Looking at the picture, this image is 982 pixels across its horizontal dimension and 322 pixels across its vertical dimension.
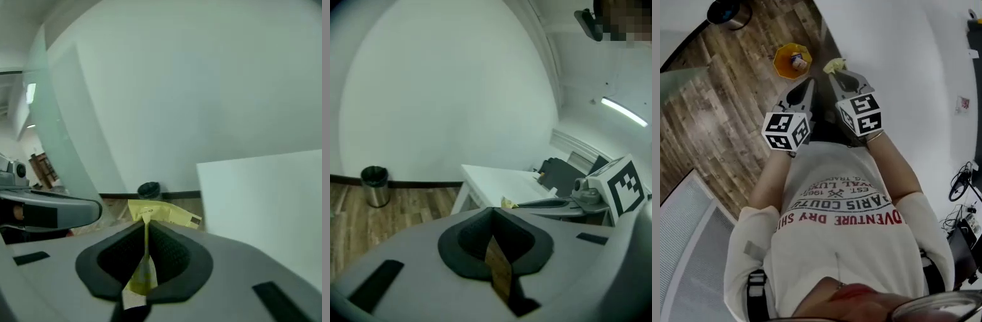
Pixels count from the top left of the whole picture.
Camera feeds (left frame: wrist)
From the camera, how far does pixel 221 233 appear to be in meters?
0.139

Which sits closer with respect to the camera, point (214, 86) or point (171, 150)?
point (214, 86)

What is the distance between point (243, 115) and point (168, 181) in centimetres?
96.8

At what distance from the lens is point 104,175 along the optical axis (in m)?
1.374

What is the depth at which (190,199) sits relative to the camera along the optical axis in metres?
1.227

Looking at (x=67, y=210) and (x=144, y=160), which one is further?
(x=144, y=160)

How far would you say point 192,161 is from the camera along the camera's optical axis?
1.068 meters

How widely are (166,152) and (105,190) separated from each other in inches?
44.13

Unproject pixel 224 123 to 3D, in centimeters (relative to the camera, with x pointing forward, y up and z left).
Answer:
(87.0, 31.9, -54.7)

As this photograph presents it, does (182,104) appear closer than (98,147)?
Yes

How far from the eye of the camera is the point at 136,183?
1.321 m

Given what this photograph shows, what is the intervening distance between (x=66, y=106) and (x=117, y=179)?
3.507ft

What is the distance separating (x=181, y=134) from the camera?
985mm

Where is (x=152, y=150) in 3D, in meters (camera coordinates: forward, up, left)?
(1.103, 0.104, 0.088)

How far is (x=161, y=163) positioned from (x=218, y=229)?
3.313 feet

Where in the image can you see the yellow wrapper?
[161,214]

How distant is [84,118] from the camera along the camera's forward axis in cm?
98.6

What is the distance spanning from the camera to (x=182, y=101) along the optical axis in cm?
86.4
